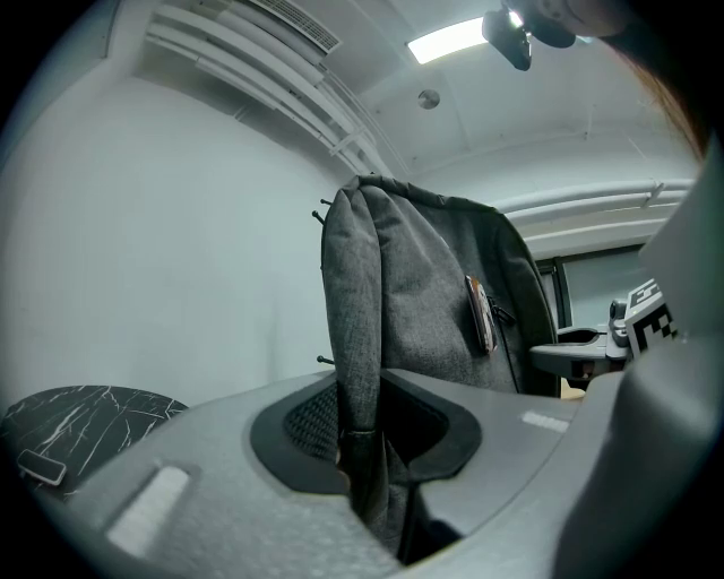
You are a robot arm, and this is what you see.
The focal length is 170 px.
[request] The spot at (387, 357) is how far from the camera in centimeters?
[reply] about 11.6cm
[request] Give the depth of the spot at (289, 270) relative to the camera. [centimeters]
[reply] about 114.8cm
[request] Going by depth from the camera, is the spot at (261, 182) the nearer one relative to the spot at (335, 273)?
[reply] no
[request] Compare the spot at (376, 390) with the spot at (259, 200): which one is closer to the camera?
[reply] the spot at (376, 390)
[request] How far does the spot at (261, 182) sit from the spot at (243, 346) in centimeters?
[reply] about 110.7cm
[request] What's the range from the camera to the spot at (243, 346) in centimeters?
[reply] about 84.3cm
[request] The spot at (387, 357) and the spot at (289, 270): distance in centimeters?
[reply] about 117.6cm
